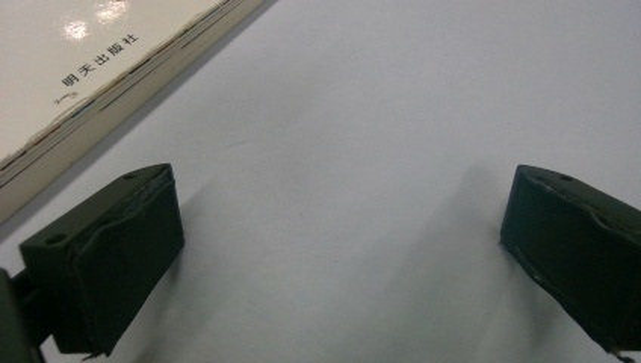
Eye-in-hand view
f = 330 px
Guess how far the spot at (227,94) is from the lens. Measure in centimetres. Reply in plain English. From where the picture was taken, the spot at (227,94) is about 11.5 centimetres away.
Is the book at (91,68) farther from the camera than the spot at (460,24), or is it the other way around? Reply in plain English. Of the book at (91,68) and the spot at (460,24), the more remote from the camera is the spot at (460,24).
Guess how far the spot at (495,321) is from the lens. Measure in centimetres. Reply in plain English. Measured from the camera, the spot at (495,321) is 8.9 centimetres away.
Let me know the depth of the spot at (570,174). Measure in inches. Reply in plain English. The range from the camera to the spot at (570,174) is 4.2 inches.
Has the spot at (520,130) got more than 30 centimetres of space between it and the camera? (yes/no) no
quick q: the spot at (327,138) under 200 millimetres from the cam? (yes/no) yes
